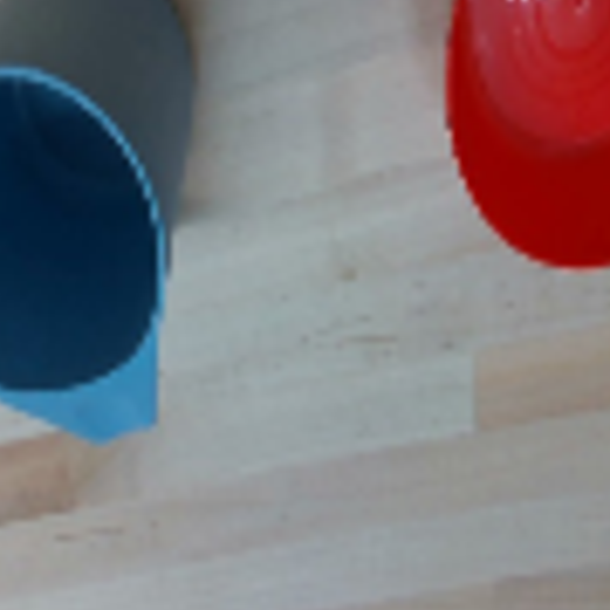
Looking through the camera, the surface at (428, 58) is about 337 millimetres away.
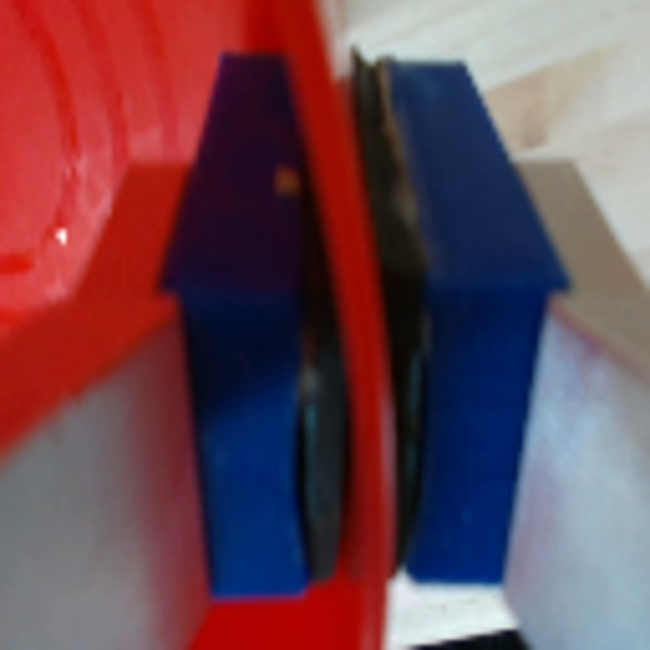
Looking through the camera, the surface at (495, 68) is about 351 millimetres away.
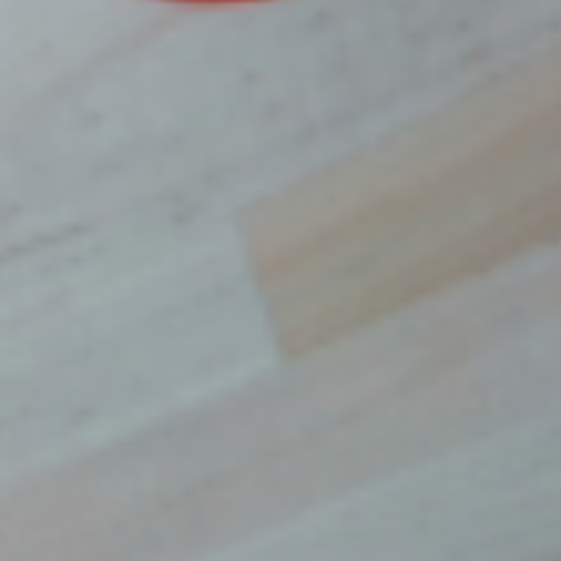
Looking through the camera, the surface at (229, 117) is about 290 millimetres away.
